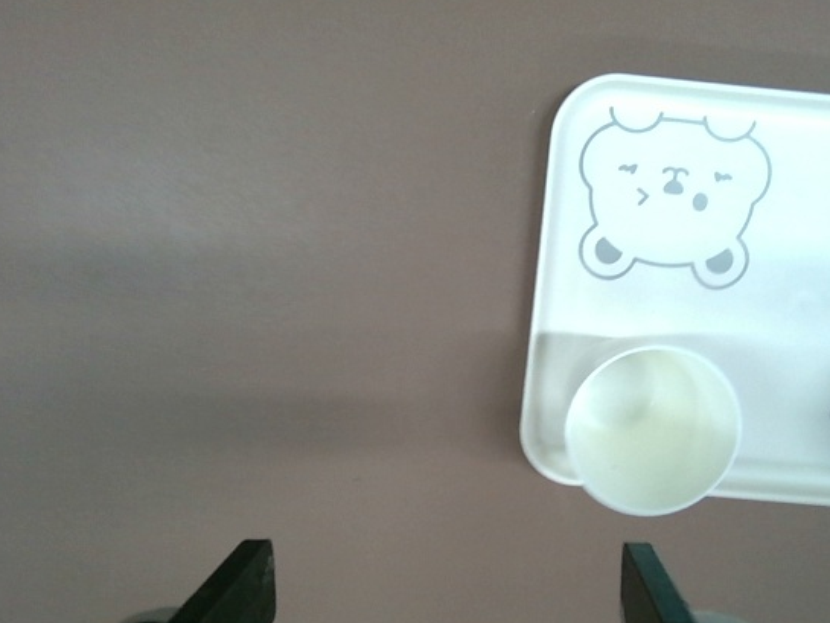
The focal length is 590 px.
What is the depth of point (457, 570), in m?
0.357
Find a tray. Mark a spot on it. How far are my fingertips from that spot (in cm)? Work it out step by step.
Where the fingertips would meet: pixel (447, 574), depth: about 16.4 cm
Tray: pixel (775, 233), depth: about 31.8 cm
Ahead = object depth - fingertip depth = 31.8 - 16.4 = 15.4 cm
Right of the fingertips: about 16.8 cm
Down from the fingertips: about -12.6 cm
Total distance = sqrt(ahead^2 + right^2 + down^2) = sqrt(15.4^2 + 16.8^2 + (-12.6)^2) = 26.0 cm
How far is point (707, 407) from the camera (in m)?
0.281
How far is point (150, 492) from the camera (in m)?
0.350
